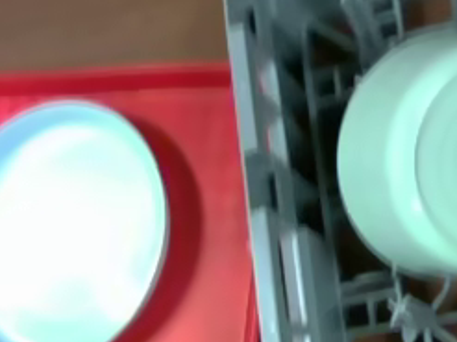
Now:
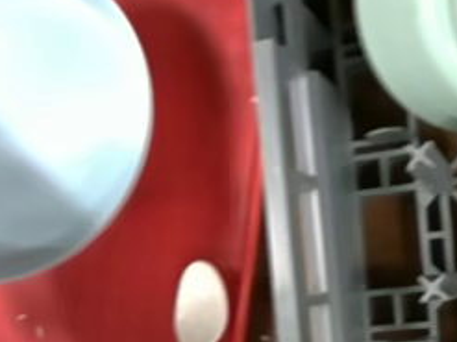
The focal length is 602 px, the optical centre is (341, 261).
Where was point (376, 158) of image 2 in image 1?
[363, 299]
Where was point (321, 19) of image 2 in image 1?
[308, 179]
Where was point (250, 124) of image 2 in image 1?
[247, 269]
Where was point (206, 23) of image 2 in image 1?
[207, 179]
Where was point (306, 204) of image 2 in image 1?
out of view
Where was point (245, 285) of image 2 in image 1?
out of view
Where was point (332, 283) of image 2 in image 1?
out of view
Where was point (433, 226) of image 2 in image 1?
out of view
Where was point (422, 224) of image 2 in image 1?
out of view
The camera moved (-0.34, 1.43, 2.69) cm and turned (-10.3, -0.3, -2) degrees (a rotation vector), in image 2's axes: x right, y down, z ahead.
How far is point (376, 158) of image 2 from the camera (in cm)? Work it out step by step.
In image 1: (363, 299)
Lens distortion: small
Corrected for the turn = (363, 299) rotated by (10.3, 0.3, 2) degrees = (367, 191)
Shift in y = 191 - 158 = 33 px
Pixels from centre = 191 - 261 = -70 px
Depth = (focal length · move down - pixels from centre · move ahead) / shift = (602 · 1.43 - (-70) · 2.69) / 33 = (860.86 - (-188.3)) / 33 = 1049.16 / 33 = 31.8 cm
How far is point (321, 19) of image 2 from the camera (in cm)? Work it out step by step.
In image 1: (308, 179)
Lens distortion: small
Corrected for the turn = (308, 179) rotated by (10.3, 0.3, 2) degrees = (315, 64)
Shift in y = 64 - 19 = 45 px
Pixels from centre = 64 - 261 = -197 px
Depth = (focal length · move down - pixels from centre · move ahead) / shift = (602 · 1.43 - (-197) · 2.69) / 45 = (860.86 - (-529.93)) / 45 = 1390.79 / 45 = 30.9 cm
